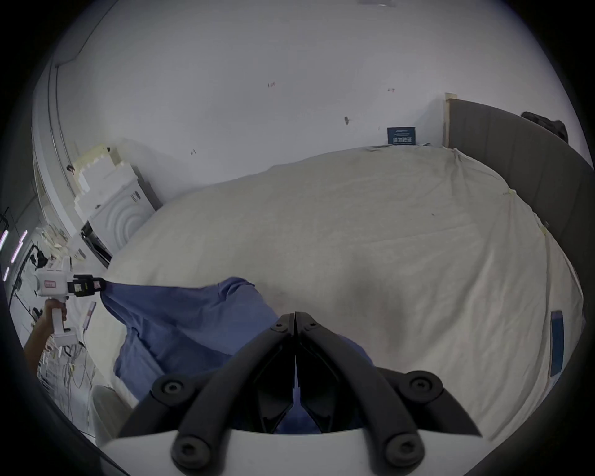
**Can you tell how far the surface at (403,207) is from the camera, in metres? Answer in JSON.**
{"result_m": 0.402}

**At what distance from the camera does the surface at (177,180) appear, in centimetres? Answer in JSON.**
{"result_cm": 111.2}

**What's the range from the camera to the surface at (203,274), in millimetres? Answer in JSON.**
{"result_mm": 414}

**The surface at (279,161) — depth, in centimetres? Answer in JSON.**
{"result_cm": 97.8}

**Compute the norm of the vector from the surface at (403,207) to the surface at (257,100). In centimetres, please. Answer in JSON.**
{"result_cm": 88.8}

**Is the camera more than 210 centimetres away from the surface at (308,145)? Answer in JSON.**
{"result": false}

